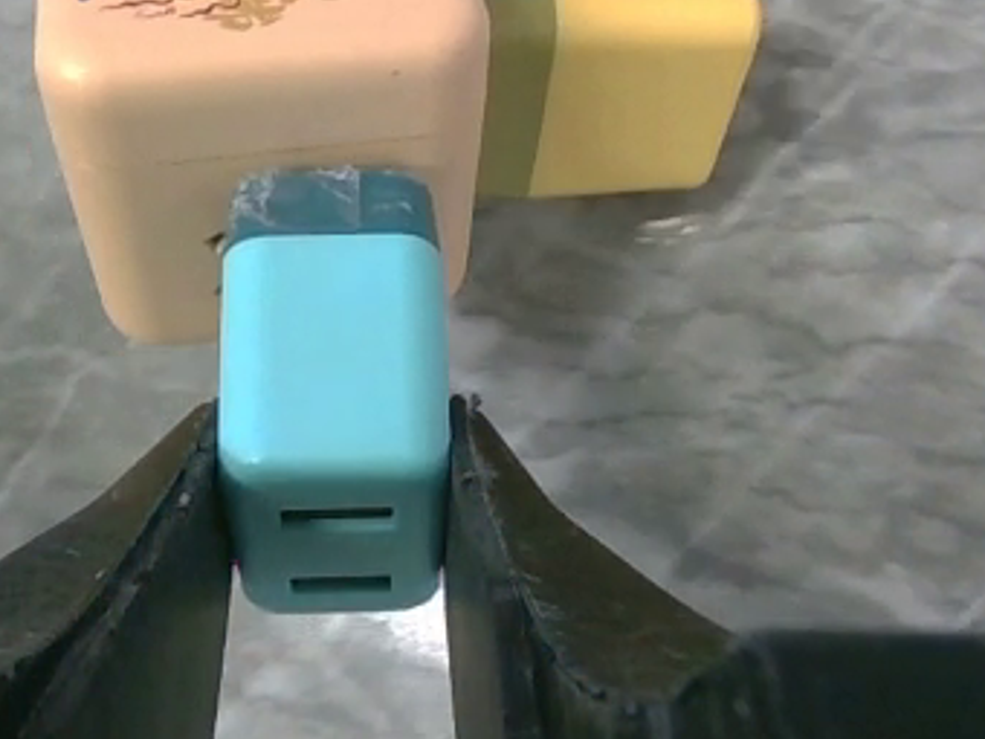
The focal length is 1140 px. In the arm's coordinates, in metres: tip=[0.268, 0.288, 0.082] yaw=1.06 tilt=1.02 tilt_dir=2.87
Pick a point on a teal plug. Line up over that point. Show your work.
Teal plug: pixel (334, 436)
Spot straight below the gripper: (337, 439)
Error right in the image ~ 0.008 m
Error up in the image ~ 0.001 m
Image right, in the arm's axes = (cos(yaw), sin(yaw)) = (cos(1.06), sin(1.06)) = (0.489, 0.872)
Image up, in the arm's axes = (-sin(yaw), cos(yaw)) = (-0.872, 0.489)
Move = error right * image right + error up * image up = 0.008 * (0.489, 0.872) + 0.001 * (-0.872, 0.489) = (0.003, 0.007) m
New position = tip + move = (0.268, 0.288) + (0.003, 0.007) = (0.271, 0.295) m
Distance to move = sqrt(0.003**2 + 0.007**2) = 0.008 m
Lined up to begin with (within 0.02 m)? 0.008 < 0.02, so yes
